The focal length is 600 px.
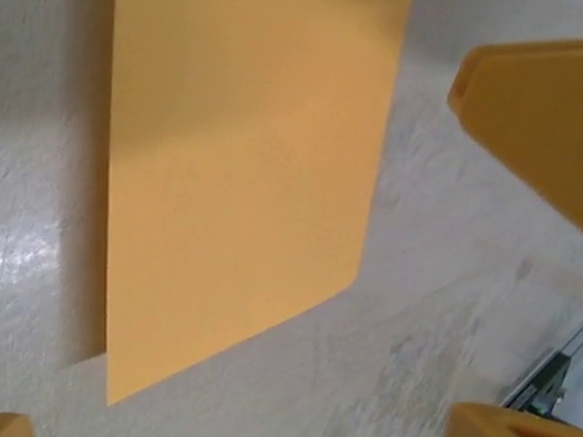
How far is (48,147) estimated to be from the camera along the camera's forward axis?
0.102 meters

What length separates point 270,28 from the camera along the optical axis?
0.134 m

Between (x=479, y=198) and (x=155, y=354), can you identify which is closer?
(x=155, y=354)

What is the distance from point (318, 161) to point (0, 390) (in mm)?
97

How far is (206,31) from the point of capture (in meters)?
0.120

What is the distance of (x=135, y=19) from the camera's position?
4.20 inches

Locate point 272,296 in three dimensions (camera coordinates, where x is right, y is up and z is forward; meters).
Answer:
(-0.006, -0.022, 0.173)

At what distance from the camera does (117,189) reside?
0.375 ft

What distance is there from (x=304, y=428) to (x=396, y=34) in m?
0.139

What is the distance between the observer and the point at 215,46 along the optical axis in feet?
0.405

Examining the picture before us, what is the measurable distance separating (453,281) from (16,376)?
0.209 metres

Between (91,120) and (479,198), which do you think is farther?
(479,198)

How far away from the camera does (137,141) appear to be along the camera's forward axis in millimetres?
116

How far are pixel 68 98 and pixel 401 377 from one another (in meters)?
0.215

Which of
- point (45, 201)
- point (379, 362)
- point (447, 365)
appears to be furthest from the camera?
point (447, 365)

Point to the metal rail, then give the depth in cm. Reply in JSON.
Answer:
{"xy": [542, 379], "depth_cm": 50.1}

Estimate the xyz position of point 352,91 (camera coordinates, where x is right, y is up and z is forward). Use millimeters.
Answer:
(16, 35, 166)

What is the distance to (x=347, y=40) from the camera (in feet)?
0.515
